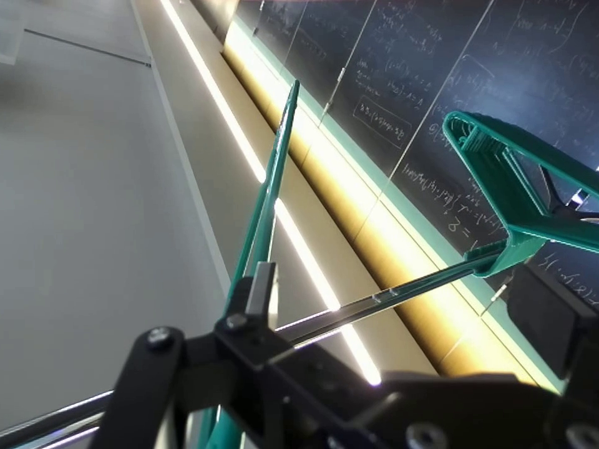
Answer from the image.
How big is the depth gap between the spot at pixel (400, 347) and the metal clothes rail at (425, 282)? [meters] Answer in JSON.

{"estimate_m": 1.74}

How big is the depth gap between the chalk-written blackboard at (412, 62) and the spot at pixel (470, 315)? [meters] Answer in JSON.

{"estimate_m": 0.51}

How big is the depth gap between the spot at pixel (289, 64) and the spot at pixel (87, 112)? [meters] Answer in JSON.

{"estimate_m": 0.83}

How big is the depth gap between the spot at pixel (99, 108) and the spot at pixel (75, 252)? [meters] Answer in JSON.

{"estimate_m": 1.27}

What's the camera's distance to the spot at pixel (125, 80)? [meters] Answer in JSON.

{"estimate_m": 4.11}

